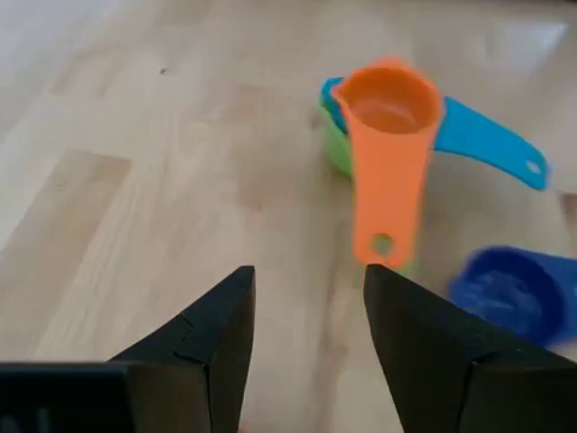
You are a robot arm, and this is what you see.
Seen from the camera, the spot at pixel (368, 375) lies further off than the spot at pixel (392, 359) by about 10.1 cm.
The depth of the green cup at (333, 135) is 24.1 cm.
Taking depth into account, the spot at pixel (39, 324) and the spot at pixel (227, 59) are 23.6 cm apart.
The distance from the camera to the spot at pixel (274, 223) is 23.4 cm.
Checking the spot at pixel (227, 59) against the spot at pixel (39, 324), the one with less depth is the spot at pixel (39, 324).
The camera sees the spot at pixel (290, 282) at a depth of 21.4 cm.
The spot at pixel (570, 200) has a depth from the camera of 25.4 cm.
